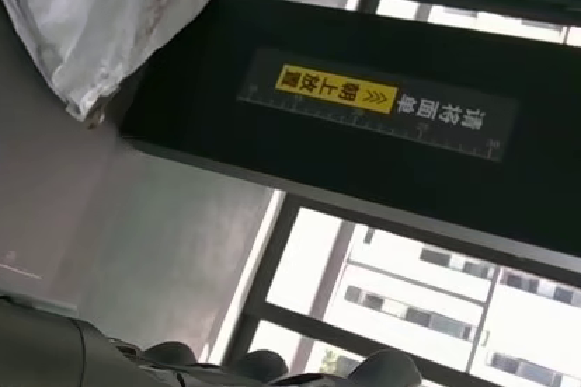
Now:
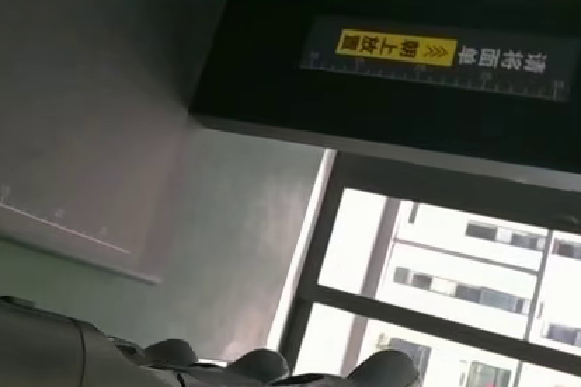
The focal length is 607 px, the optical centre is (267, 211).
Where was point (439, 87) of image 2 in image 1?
[376, 134]
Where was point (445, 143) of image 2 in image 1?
[376, 193]
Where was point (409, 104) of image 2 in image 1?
[343, 148]
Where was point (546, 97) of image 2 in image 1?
[480, 155]
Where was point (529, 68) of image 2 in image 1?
[466, 123]
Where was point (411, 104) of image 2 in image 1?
[346, 149]
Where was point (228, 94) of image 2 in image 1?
[161, 119]
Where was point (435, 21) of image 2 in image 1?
[378, 66]
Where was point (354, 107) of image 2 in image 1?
[288, 146]
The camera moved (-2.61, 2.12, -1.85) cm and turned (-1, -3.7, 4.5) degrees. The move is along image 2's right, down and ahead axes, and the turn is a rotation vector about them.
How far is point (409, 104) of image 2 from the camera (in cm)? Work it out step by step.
Same point in image 1: (343, 148)
Lens distortion: small
Corrected for the turn = (343, 148) rotated by (1, 3.7, -4.5) degrees = (378, 129)
Shift in x = 378 − 409 = -31 px
Pixels from centre = 378 − 267 = 111 px
Depth = (focal length × move right − pixels from centre × move ahead) / shift = (607 × (-2.61) − 111 × (-1.85)) / (-31) = (-1584.27 − (-205.35)) / (-31) = -1378.92 / (-31) = 44.5 cm
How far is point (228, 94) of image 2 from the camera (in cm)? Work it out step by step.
Same point in image 1: (161, 119)
Lens distortion: small
Corrected for the turn = (161, 119) rotated by (1, 3.7, -4.5) degrees = (194, 116)
Shift in x = 194 − 228 = -34 px
Pixels from centre = 194 − 267 = -73 px
Depth = (focal length × move right − pixels from centre × move ahead) / shift = (607 × (-2.61) − (-73) × (-1.85)) / (-34) = (-1584.27 − 135.05) / (-34) = -1719.32 / (-34) = 50.6 cm
